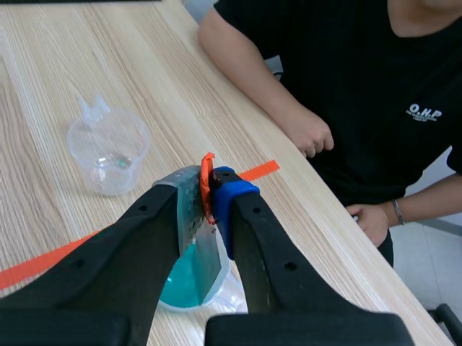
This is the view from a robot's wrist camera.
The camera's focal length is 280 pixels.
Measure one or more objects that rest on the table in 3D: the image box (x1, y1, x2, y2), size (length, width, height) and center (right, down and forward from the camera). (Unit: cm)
- clear plastic cup: [66, 96, 150, 195], [10.8, 9.2, 8.1], [-16.1, -2.8, 38.6] cm

